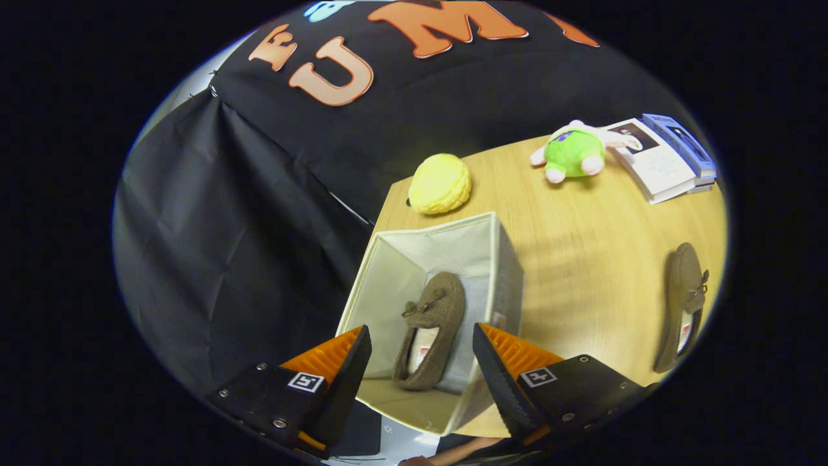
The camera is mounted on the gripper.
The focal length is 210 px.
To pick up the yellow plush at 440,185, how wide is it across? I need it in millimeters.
~150 mm

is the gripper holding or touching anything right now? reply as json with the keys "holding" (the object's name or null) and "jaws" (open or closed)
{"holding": null, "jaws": "open"}

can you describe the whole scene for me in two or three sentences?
a light wooden table has an open beige fabric box on it with a brown shoe inside, and a similar brown shoe lies on the table to the right. there's also a round yellow thing, a green and white plush toy, and some white and blue books or boxes toward the back. black fabric hangs behind the table with big orange letters on it, and two black and orange gripper jaws reach in from the bottom.

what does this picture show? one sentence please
a fisheye view of an open gripper over a wooden table with a fabric box holding a brown shoe, another brown shoe, a plush toy and a few other items.

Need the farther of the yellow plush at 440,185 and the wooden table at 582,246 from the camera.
the yellow plush

